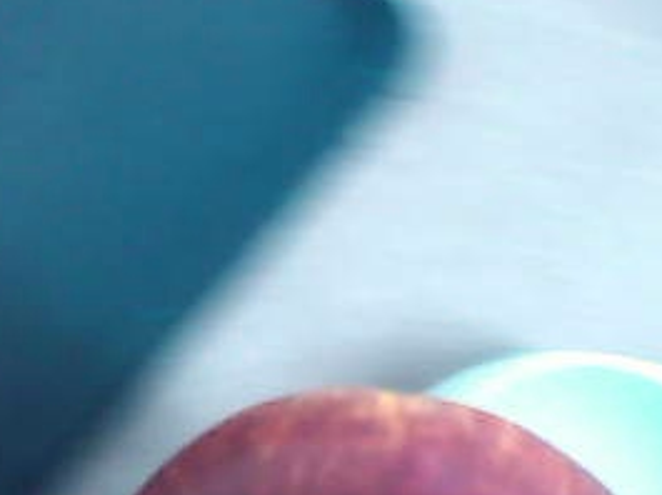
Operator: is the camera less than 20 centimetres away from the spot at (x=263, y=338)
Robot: No.
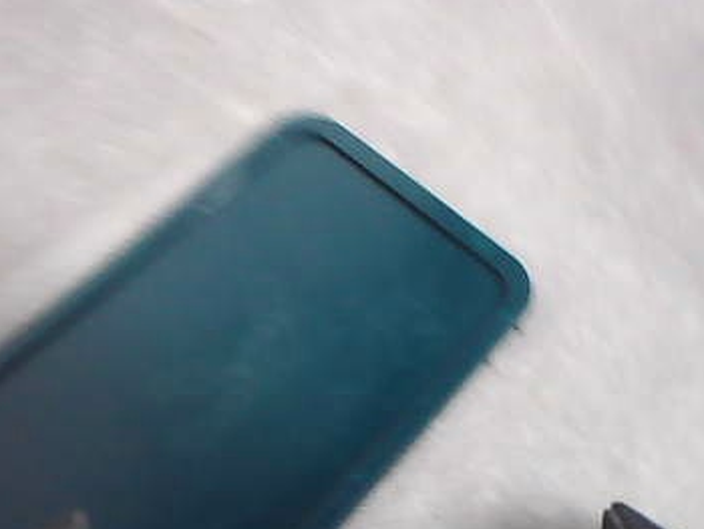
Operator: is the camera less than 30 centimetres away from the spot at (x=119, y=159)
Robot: No.
